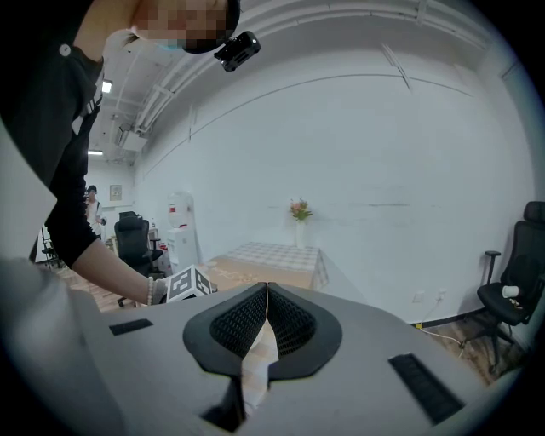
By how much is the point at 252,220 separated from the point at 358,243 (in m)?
0.815

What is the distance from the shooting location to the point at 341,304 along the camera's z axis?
0.075m

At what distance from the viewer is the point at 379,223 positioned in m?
0.677

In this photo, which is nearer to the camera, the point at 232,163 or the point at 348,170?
the point at 348,170

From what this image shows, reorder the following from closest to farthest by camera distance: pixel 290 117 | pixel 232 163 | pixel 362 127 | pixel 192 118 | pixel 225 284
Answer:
pixel 225 284, pixel 362 127, pixel 290 117, pixel 232 163, pixel 192 118

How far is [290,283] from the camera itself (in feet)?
1.579

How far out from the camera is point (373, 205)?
0.686 meters

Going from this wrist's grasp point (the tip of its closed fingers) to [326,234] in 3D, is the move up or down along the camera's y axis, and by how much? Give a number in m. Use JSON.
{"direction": "down", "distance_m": 0.062}

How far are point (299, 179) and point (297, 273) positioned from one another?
625 mm

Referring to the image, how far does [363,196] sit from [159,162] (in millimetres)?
2892

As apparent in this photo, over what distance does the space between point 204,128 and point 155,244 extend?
1.700 metres

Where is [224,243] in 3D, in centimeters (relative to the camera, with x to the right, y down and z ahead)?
(-47.3, 26.2, 123.7)

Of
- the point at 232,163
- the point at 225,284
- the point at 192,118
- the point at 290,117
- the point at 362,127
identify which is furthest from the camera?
the point at 192,118

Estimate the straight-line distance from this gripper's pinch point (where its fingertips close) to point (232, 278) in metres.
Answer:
0.516

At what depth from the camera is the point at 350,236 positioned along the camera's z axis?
76.9 centimetres

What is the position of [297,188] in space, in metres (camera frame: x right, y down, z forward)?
(0.185, -0.209, 0.892)

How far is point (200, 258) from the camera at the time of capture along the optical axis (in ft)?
4.741

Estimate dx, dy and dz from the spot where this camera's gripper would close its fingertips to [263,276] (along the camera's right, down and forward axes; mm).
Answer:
(-29, 212, 447)

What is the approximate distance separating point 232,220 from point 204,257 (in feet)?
2.232

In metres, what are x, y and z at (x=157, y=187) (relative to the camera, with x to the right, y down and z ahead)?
(-2.068, -0.546, 1.845)

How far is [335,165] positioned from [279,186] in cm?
41.4

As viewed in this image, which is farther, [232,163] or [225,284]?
[232,163]

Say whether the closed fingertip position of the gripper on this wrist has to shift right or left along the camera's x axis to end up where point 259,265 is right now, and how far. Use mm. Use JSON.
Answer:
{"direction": "left", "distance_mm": 59}

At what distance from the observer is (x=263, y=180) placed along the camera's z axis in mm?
990

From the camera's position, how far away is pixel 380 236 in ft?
2.227

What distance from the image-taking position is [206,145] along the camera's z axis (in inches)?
47.70
